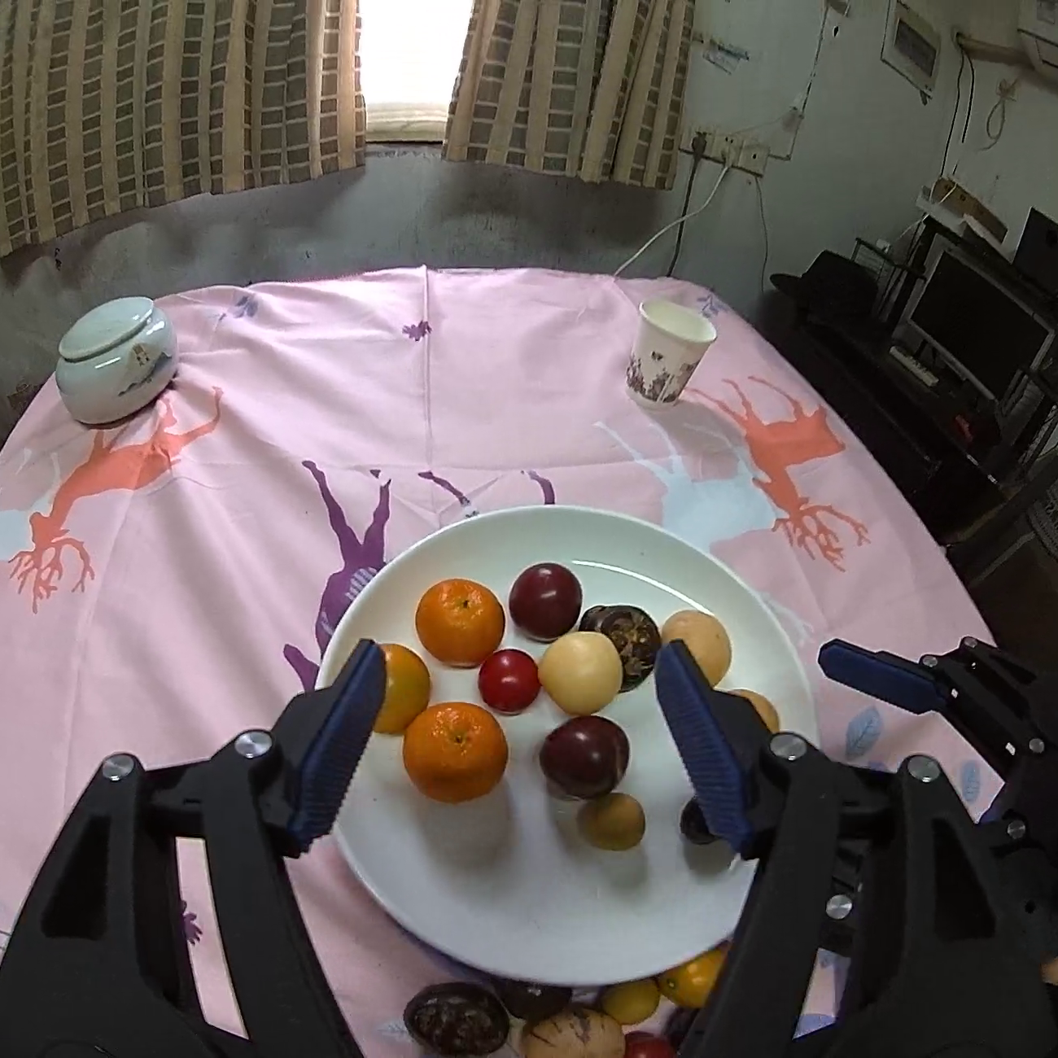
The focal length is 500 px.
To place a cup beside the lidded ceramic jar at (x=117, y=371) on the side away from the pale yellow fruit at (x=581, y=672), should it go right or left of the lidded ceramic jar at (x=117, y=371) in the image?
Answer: Left
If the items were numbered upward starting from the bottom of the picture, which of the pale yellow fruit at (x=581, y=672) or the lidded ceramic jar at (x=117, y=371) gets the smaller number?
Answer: The pale yellow fruit
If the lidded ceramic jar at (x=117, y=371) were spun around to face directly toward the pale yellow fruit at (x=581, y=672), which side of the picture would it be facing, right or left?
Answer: Right
